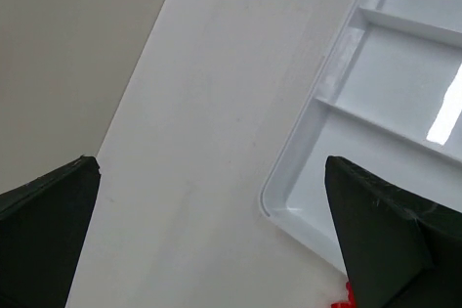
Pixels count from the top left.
What's the left-right separation from the fingertips to the tray located at (x=421, y=94)? Report lengths in centimetres. Tell me briefly.
15.9 centimetres right, approximately.
Approach-axis distance from fingertips to the tray located at (x=421, y=94), please. Report lengths in centimetres. Tell me briefly.
I'd say 12.0 centimetres.
